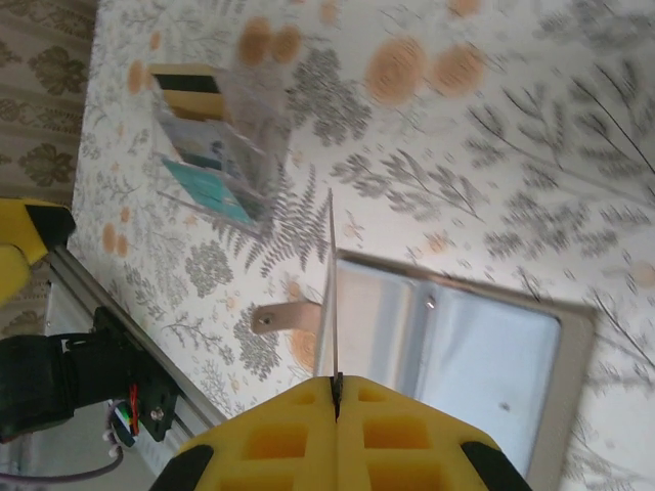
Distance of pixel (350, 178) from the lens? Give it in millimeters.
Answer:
About 270 mm.
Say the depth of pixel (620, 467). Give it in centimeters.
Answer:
About 17.7 cm.
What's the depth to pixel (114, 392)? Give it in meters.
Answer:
About 0.436 m.
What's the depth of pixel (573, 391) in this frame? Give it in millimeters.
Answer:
About 188 mm.
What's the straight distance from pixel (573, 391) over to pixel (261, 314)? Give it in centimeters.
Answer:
About 18.5 cm.
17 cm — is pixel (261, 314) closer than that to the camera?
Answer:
No.
